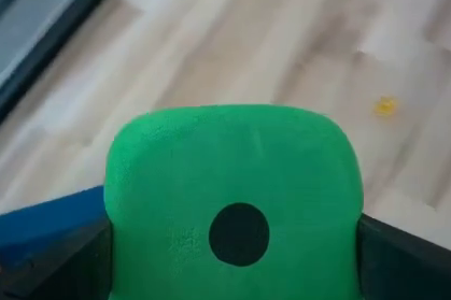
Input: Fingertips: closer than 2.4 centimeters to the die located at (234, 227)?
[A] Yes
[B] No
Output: [A]
